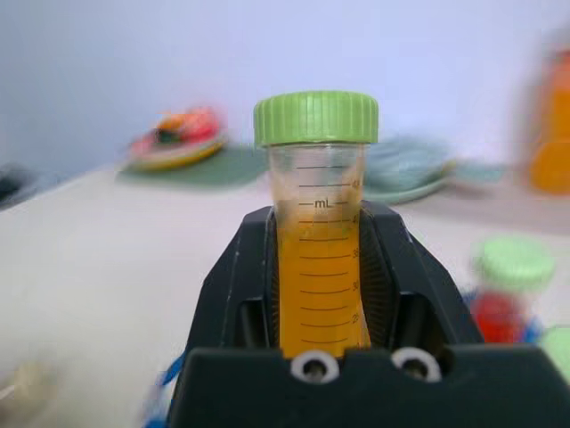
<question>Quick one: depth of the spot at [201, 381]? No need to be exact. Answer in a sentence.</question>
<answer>Looking through the camera, the spot at [201, 381] is about 6 centimeters away.</answer>
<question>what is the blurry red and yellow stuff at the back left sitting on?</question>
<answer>a green mat-like surface</answer>
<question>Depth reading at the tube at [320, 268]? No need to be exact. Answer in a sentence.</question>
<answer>The tube at [320, 268] lies at roughly 10 centimeters from the camera.</answer>
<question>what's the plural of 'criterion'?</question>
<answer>The plural of 'criterion' is 'criteria'.</answer>
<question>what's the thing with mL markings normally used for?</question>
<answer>holding and measuring liquid samples</answer>
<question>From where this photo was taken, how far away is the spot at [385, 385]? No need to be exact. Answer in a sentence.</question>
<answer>The spot at [385, 385] sits 5 centimeters from the camera.</answer>
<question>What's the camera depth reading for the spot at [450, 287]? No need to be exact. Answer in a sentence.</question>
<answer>The camera's distance to the spot at [450, 287] comes out to 7 centimeters.</answer>
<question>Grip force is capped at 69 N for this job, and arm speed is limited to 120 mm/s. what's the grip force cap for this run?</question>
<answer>The grip force is capped at 69 N.</answer>
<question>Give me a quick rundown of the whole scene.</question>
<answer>A gripper is holding a clear graduated tube with a green screw cap and orange contents above a pale tabletop. Behind it, out of focus, are a plate with colourful items, a bluish-green dish, an orange container and another green-capped item with red in it. The wall behind is plain and pale.</answer>
